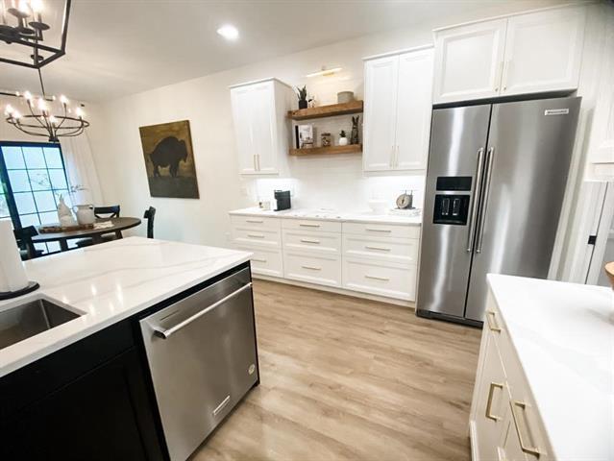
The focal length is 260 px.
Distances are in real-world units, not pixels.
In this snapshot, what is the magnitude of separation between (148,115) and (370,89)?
4.02 m

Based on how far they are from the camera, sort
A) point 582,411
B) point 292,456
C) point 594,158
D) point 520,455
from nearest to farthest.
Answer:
point 582,411
point 520,455
point 292,456
point 594,158

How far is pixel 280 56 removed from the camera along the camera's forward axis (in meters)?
3.32

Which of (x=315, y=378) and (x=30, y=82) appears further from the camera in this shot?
(x=30, y=82)

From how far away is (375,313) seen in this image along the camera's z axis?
2.67 metres

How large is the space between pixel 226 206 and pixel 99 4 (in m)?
2.62

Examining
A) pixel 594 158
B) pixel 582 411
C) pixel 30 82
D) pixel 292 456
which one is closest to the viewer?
pixel 582 411

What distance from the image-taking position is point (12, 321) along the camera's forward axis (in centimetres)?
109

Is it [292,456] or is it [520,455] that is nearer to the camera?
[520,455]

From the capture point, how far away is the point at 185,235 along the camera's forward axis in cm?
486

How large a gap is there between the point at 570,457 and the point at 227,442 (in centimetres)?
153

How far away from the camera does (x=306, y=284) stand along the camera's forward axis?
3281 mm

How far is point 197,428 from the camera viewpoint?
1.35 meters

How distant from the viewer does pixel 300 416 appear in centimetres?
159

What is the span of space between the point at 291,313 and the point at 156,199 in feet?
12.6

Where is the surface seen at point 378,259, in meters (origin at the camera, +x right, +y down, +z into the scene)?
(0.74, 0.31, 2.72)

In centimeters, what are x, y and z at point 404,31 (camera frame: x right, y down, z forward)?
(99, -204, 267)

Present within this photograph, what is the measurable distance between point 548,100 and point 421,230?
1.27m

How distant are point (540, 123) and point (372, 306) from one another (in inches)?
82.1

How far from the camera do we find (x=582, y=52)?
1.87 metres

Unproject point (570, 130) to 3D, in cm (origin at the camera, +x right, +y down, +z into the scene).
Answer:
(186, -71, 185)

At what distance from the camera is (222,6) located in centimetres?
224

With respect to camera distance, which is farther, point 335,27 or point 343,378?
point 335,27
